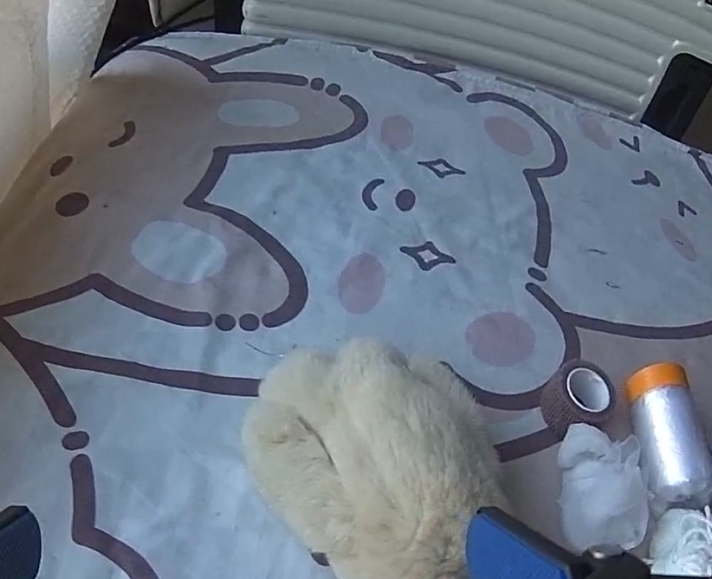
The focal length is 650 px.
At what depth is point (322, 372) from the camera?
303mm

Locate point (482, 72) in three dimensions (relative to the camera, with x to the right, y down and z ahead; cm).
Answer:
(12.8, -21.4, 60.6)

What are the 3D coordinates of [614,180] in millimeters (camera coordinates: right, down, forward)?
(239, -103, 557)

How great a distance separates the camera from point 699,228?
547 millimetres

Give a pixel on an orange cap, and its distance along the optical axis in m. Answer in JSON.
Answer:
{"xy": [656, 380], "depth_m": 0.367}

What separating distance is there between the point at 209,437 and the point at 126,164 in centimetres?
23.8

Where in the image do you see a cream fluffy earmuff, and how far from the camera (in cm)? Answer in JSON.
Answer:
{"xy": [370, 478], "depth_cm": 26.4}

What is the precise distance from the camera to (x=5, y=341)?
0.35 m

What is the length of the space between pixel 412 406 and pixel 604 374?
163 mm

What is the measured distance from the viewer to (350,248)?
1.427 ft

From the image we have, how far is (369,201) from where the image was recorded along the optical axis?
1.542ft

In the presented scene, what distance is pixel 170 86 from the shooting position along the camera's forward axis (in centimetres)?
53.1

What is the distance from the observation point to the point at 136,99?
51.6 centimetres

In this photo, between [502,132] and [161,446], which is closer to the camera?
[161,446]

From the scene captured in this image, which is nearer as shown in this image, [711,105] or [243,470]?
[243,470]

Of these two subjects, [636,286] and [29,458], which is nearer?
[29,458]

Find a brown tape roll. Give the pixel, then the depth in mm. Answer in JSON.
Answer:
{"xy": [584, 393], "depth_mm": 371}

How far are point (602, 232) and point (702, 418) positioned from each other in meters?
0.17

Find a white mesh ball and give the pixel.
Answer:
[602,496]

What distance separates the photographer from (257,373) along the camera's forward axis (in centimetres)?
36.1

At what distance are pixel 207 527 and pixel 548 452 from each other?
200 millimetres
